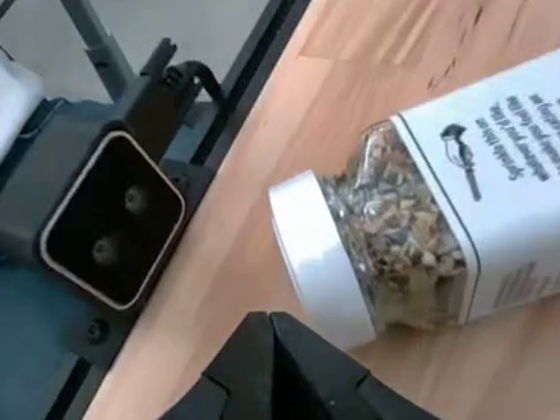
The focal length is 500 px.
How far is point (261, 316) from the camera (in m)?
0.104
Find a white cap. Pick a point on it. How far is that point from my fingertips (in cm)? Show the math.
Where the fingertips would meet: pixel (271, 345), depth ≈ 10.9 cm
White cap: pixel (307, 235), depth ≈ 10.9 cm
Forward = object depth - fingertip depth = 10.9 - 10.9 = 0.0 cm
Right of the fingertips ≈ 0.8 cm
Down from the fingertips ≈ -2.4 cm
Distance = √(forward² + right² + down²) = √(0.0² + 0.8² + (-2.4)²) = 2.5 cm
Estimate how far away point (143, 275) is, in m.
0.152
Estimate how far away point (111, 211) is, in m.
0.136
